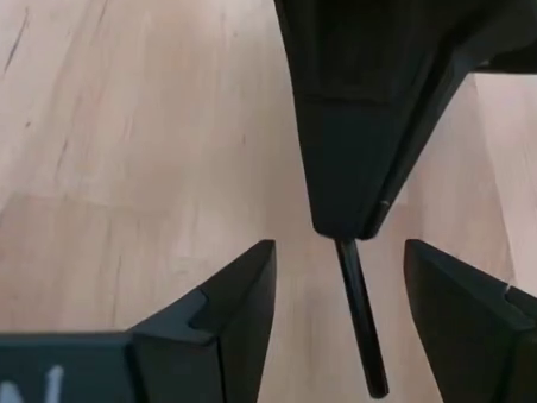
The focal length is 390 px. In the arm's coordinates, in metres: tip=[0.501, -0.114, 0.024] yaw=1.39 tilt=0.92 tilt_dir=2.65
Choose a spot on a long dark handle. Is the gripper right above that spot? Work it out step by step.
Long dark handle: pixel (355, 274)
Spot straight below the gripper: (312, 281)
Gap right in the picture ≈ -0.001 m
Gap up in the picture ≈ -0.006 m
Picture right, in the arm's axes = (cos(yaw), sin(yaw)) = (cos(1.39), sin(1.39)) = (0.180, 0.984)
Picture up, in the arm's axes = (-sin(yaw), cos(yaw)) = (-0.984, 0.180)
Move = gap right × picture right + gap up × picture up = -0.001 × (0.180, 0.984) + (-0.006) × (-0.984, 0.180) = (0.006, -0.002) m
Goal = tip + move = (0.501, -0.114) + (0.006, -0.002) = (0.507, -0.116) m
Length of the move = √(0.006² + (-0.002)²) = 0.006 m
Lined up (within 0.02 m)? 0.006 < 0.02, so yes
